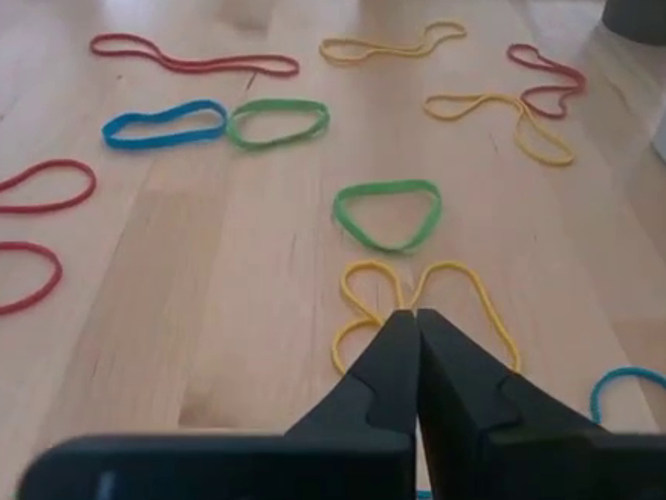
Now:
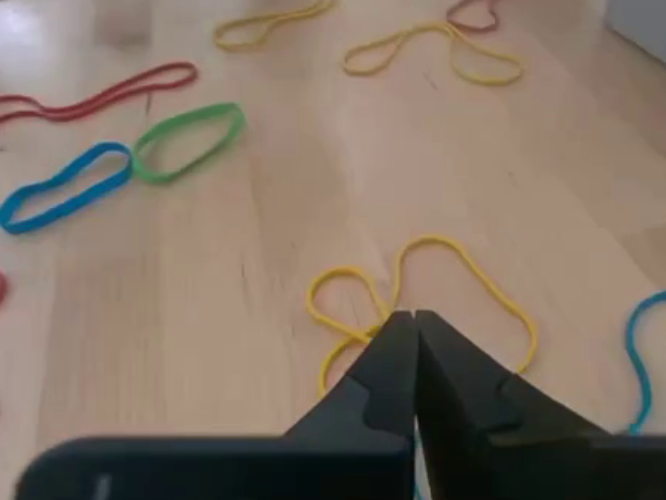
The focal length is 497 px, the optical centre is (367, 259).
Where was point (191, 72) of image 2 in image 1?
[294, 68]
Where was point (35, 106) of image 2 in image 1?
[156, 52]
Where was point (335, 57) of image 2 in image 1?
[419, 96]
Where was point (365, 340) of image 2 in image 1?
[380, 325]
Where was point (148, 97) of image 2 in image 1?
[253, 76]
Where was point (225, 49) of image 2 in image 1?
[327, 59]
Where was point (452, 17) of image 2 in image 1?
[526, 97]
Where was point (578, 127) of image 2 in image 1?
[605, 220]
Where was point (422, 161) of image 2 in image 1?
[467, 203]
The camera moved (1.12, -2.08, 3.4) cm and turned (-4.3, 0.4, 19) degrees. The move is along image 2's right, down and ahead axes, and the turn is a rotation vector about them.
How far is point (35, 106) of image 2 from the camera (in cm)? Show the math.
Match in image 1: (156, 52)
Lens distortion: small
Without the rotation = (156, 52) rotated by (4.3, -0.4, -19) degrees = (82, 91)
Disparity in x = 82 − 35 = 47 px
Pixels from centre = 82 − 367 = -285 px
Depth = (focal length × move right − pixels from centre × move ahead) ÷ disparity = (497 × 1.12 − (-285) × 3.4) ÷ 47 = (556.64 − (-969)) ÷ 47 = 1525.64 ÷ 47 = 32.5 cm
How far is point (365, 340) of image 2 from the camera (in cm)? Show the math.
Match in image 1: (380, 325)
Lens distortion: small
Without the rotation = (380, 325) rotated by (4.3, -0.4, -19) degrees = (391, 281)
Disparity in y = 281 − 340 = -59 px
Pixels from centre = 281 − 259 = 22 px
Depth = (focal length × move down − pixels from centre × move ahead) ÷ disparity = (497 × (-2.08) − 22 × 3.4) ÷ (-59) = (-1033.76 − 74.8) ÷ (-59) = -1108.56 ÷ (-59) = 18.8 cm
